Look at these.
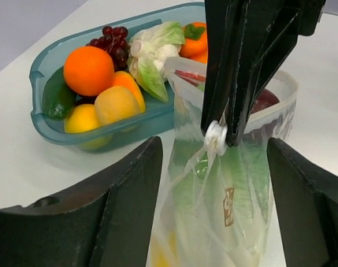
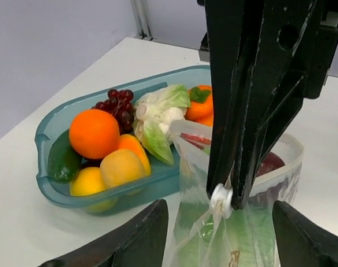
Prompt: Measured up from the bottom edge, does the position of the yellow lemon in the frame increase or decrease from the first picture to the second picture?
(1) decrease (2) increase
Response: (1) decrease

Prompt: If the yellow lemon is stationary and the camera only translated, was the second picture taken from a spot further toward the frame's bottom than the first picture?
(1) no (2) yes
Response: (1) no

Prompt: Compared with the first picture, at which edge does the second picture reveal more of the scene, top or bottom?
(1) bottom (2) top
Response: (2) top

